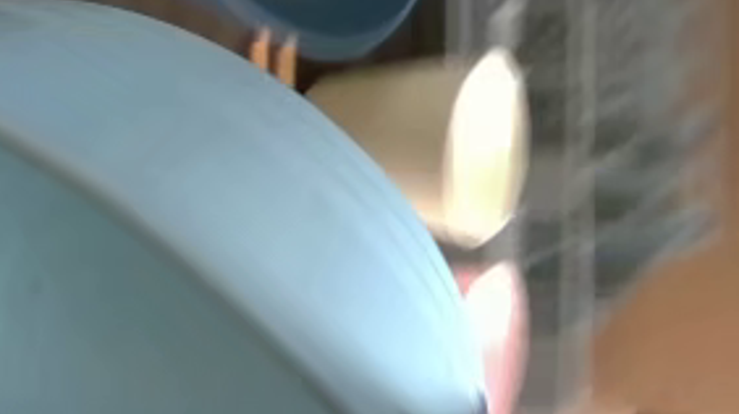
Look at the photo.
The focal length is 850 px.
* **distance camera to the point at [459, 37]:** 18 in
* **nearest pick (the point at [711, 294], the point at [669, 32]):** the point at [669, 32]
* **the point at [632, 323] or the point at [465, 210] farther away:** the point at [632, 323]
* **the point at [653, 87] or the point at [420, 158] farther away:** the point at [653, 87]
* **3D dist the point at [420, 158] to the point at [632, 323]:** 32 in
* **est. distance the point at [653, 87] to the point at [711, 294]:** 14 in
